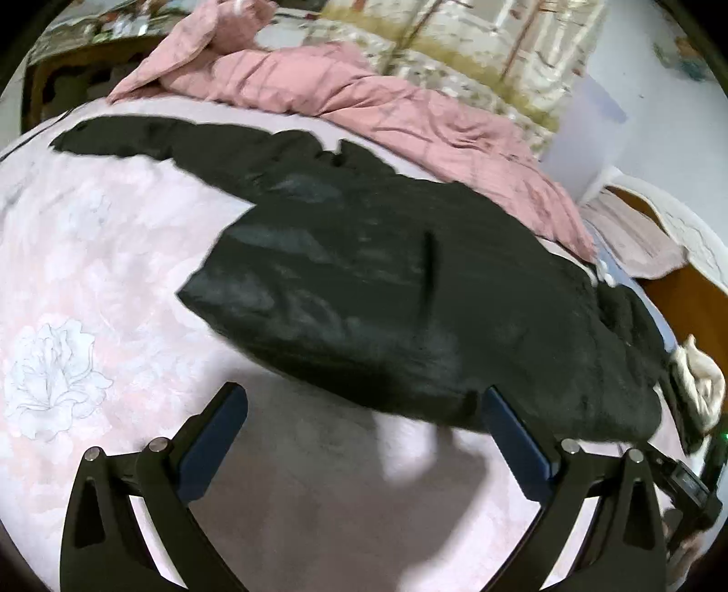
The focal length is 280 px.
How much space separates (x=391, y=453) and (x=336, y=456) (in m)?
0.029

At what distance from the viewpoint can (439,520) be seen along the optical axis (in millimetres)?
109

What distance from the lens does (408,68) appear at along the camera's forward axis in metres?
0.848

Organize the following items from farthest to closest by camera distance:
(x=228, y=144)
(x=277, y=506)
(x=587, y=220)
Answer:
(x=587, y=220), (x=228, y=144), (x=277, y=506)

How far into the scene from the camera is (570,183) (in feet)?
3.684

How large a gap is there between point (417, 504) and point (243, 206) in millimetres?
254

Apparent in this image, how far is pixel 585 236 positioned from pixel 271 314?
2.661 ft

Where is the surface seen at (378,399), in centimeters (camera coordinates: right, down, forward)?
(0.8, 4.6, 13.0)

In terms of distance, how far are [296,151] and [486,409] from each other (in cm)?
32.8

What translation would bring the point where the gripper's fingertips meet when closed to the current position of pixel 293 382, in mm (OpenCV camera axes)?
(-35, 6, 7)

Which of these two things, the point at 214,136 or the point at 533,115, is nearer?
the point at 214,136

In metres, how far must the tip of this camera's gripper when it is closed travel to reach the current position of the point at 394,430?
0.038

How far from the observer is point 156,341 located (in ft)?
0.385

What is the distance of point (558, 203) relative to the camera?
0.567m

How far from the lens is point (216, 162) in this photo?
229mm

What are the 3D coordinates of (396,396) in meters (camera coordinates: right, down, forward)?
(0.017, 0.045, 0.129)

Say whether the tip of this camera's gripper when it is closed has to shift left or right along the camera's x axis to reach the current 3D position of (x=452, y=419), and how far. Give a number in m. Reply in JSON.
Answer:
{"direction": "right", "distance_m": 0.047}

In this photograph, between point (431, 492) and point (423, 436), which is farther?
point (423, 436)

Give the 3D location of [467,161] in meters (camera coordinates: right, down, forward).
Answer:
(0.230, -0.311, 0.523)

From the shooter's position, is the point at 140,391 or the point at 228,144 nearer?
the point at 140,391

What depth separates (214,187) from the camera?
225 millimetres

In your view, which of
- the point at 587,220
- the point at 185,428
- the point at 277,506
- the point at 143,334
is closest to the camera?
the point at 185,428

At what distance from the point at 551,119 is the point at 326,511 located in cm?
156.5

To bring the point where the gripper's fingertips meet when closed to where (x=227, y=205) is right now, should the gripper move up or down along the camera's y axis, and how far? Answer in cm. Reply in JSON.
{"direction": "up", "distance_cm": 12.2}

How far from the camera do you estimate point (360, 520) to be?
0.100 meters

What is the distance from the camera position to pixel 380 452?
0.127 meters

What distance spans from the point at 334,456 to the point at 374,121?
60.1 centimetres
